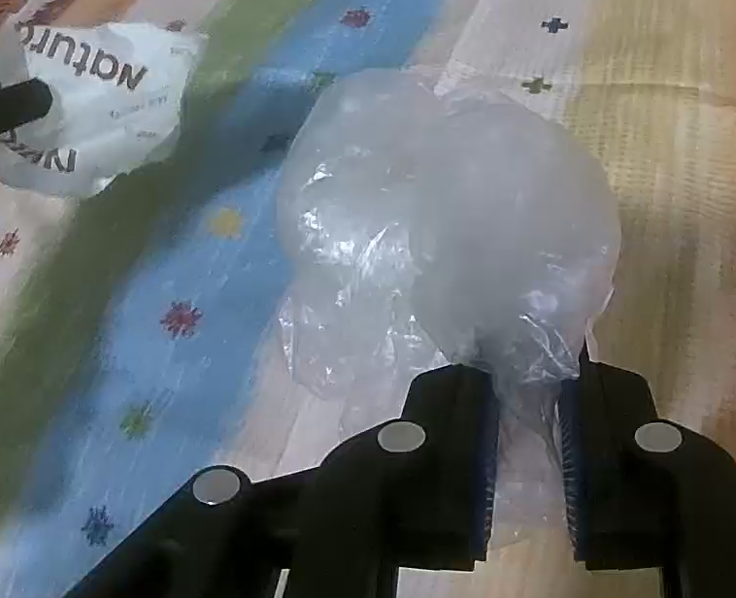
<question>Is the spot at (643, 458) in excess of 2 in from the lens? Reply YES or NO.</question>
<answer>YES.</answer>
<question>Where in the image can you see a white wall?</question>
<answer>Not visible.</answer>
<question>depth of the white wrapper seen at (115, 110)
Measure in inches. Just the number.</question>
<answer>9.9</answer>
<question>Tell me which of the spot at (374, 508) and the spot at (354, 192) sits nearer to the lens.</question>
<answer>spot at (374, 508)</answer>
